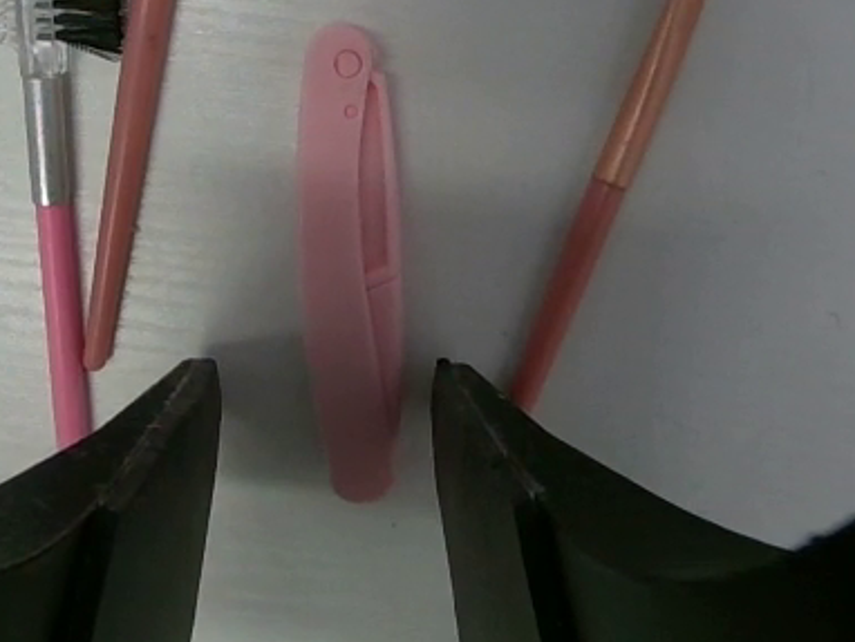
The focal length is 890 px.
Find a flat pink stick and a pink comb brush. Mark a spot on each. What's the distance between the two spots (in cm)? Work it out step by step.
Flat pink stick: pixel (354, 260), depth ≈ 14.1 cm
Pink comb brush: pixel (50, 81), depth ≈ 13.6 cm
Difference in the image plane ≈ 5.5 cm
Depth difference = 14.1 − 13.6 = 0.5 cm
Straight-line distance = √(difference in the image plane² + depth difference²) = √(5.5² + 0.5²) = 5.5 cm
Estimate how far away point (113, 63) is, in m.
0.136
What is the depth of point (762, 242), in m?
0.140
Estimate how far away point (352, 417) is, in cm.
14.8
